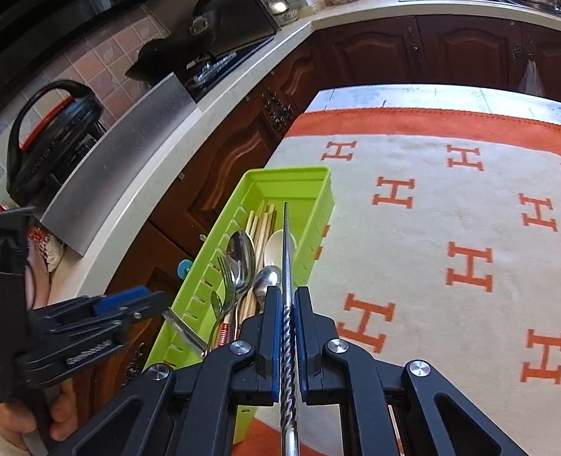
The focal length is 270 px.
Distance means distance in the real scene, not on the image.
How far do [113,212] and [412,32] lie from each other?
924 millimetres

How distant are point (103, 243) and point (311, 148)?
334 millimetres

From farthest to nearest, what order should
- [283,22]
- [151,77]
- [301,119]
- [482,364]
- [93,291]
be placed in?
1. [283,22]
2. [151,77]
3. [301,119]
4. [93,291]
5. [482,364]

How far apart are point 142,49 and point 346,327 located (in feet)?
3.66

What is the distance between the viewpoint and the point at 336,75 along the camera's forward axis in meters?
0.85

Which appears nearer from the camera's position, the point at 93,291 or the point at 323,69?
the point at 93,291

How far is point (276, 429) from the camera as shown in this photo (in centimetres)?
17.9

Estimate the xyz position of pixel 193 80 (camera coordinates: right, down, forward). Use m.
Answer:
(-0.204, -0.343, 0.523)

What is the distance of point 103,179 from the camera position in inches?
13.28

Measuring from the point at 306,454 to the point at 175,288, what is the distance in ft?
1.18

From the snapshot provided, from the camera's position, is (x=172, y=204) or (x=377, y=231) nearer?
(x=377, y=231)

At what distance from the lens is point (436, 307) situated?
0.19 m

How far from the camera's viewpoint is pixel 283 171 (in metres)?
0.31

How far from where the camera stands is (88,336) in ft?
0.40

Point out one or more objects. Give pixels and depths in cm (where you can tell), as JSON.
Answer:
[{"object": "tray", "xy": [291, 172], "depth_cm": 30.5}, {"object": "twisted metal chopstick", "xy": [285, 245]}]

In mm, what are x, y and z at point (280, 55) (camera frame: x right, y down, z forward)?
(-2, -444, 577)

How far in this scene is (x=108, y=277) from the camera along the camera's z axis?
308mm

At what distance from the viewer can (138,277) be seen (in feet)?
1.22
